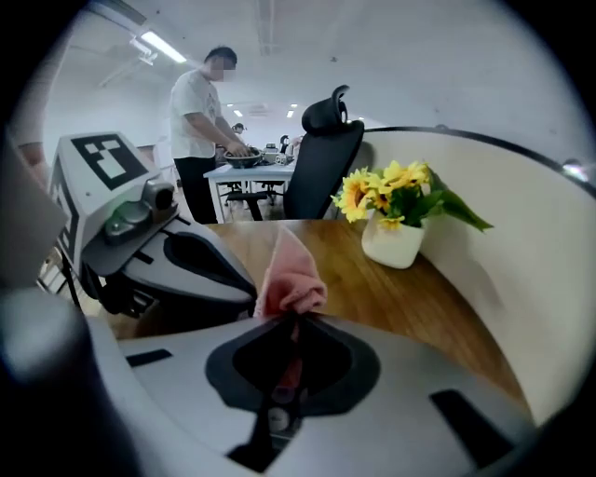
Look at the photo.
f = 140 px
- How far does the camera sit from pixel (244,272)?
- approx. 0.129 meters
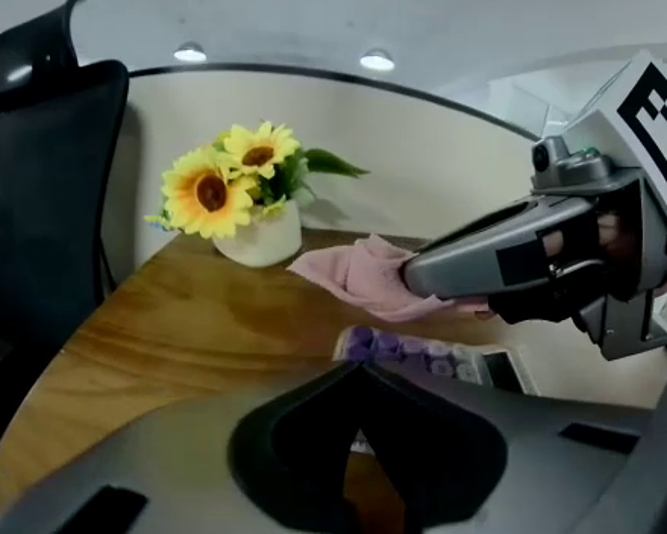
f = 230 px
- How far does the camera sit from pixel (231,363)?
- approx. 0.169 meters
